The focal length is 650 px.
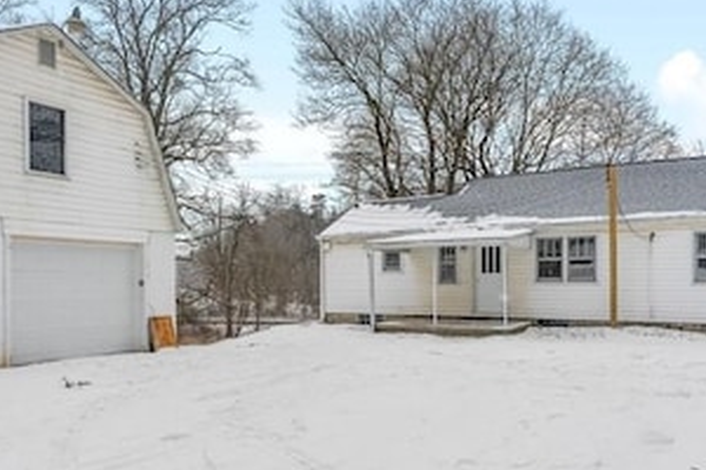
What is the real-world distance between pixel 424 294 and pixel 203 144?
943 cm

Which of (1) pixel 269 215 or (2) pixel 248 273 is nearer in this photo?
(2) pixel 248 273

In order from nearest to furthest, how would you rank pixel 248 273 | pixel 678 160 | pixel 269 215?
1. pixel 678 160
2. pixel 248 273
3. pixel 269 215

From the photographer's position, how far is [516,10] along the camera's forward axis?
2687cm

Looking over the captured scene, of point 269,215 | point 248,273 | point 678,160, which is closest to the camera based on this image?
point 678,160

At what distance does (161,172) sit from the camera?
12979mm

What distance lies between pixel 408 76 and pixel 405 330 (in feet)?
44.5

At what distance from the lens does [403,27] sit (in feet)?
86.8

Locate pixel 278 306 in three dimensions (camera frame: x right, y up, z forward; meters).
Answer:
(-3.36, -3.23, 28.54)

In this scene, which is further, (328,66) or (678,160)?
(328,66)

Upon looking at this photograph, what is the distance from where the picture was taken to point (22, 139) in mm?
10531

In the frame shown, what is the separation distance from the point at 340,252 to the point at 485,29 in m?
12.5

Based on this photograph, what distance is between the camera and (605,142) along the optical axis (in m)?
27.8

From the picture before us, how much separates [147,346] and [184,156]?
36.0 ft

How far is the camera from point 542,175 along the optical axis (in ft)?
63.6

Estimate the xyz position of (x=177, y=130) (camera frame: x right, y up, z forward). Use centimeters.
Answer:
(-609, 357, 2229)

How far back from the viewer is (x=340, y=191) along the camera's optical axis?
29244 millimetres

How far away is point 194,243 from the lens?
2309 centimetres

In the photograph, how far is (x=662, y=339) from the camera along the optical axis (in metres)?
13.7

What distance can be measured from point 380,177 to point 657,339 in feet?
51.2

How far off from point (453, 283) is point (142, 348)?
8981 millimetres

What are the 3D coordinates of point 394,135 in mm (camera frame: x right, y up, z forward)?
(1599, 4027, 27052)

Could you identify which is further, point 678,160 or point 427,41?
point 427,41
